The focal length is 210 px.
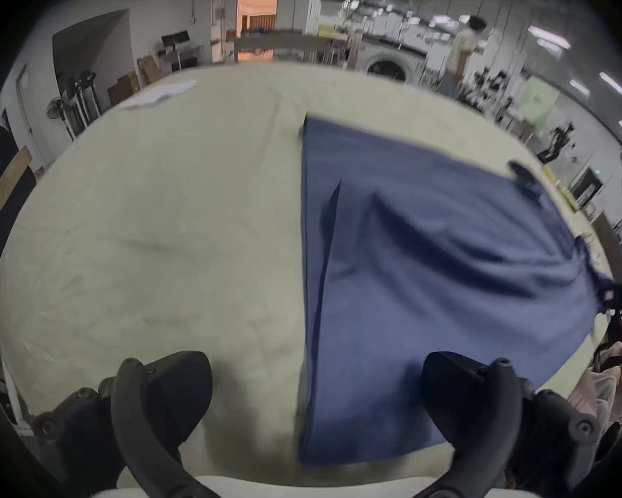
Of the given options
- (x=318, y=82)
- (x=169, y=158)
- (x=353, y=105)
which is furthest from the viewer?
(x=318, y=82)

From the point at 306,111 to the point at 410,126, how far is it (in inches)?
7.19

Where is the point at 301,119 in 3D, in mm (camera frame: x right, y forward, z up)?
(-13, 247, 177)

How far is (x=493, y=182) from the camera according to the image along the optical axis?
0.235 m

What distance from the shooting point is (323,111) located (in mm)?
271

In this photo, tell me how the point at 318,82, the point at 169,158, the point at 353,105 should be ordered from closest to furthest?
the point at 169,158, the point at 353,105, the point at 318,82

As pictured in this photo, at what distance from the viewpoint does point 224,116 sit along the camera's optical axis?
238mm

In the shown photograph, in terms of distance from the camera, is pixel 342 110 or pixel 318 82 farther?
pixel 318 82

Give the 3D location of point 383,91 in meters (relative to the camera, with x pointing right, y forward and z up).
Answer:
(0.190, 0.425, 0.423)

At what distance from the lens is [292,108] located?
0.268m

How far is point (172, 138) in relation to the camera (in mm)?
204

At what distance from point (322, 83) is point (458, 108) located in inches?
24.57

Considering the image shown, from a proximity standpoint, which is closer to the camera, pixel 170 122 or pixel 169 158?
pixel 169 158

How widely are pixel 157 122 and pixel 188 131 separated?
0.102 metres

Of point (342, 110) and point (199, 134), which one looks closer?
point (199, 134)

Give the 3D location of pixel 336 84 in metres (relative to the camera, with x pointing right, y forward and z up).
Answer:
(0.057, 0.393, 0.396)

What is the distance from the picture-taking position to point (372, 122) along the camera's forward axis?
270 millimetres

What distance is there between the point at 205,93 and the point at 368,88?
0.387 m

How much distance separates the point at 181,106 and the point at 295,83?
0.801 ft

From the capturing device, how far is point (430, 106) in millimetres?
439

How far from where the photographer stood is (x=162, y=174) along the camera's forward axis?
16.5 cm

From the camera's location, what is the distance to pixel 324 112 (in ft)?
0.874

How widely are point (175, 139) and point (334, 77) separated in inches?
18.80
